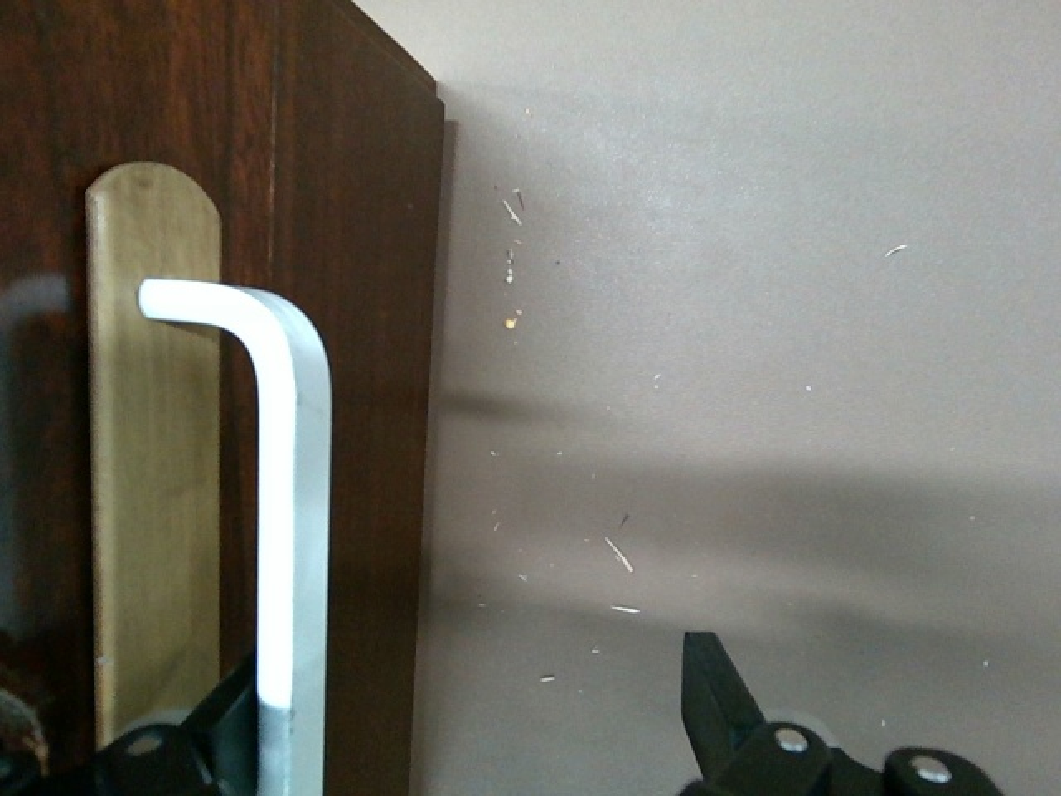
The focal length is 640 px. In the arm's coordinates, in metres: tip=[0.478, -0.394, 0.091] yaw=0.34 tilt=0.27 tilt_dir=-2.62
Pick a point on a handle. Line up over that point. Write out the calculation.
Handle: at (299, 498)
Going straight down, the gripper lands at: (575, 523)
Gap right in the image ~ -0.018 m
Gap up in the image ~ 0.053 m
Image right, in the arm's axes = (cos(yaw), sin(yaw)) = (cos(0.34), sin(0.34)) = (0.943, 0.333)
Image up, in the arm's axes = (-sin(yaw), cos(yaw)) = (-0.333, 0.943)
Move = gap right * image right + gap up * image up = -0.018 * (0.943, 0.333) + 0.053 * (-0.333, 0.943) = (-0.035, 0.044) m
Target = tip + move = (0.478, -0.394) + (-0.035, 0.044) = (0.443, -0.350) m
Distance to move = sqrt((-0.035)**2 + 0.044**2) = 0.056 m
Lined up before moving (within 0.02 m)? 0.056 >= 0.02, so no
